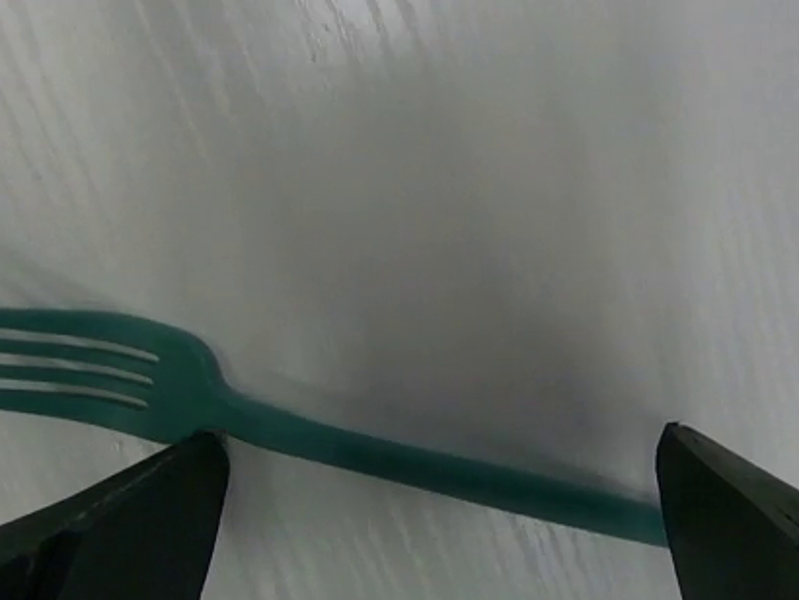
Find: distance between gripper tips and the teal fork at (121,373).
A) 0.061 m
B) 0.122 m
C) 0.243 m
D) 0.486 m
A) 0.061 m
